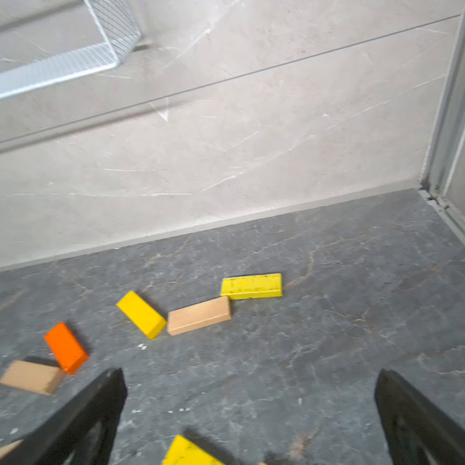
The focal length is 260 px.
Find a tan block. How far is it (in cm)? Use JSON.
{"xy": [199, 316], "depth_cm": 36.4}
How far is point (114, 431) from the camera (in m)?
0.088
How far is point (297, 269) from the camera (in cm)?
40.5
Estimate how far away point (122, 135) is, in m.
0.429
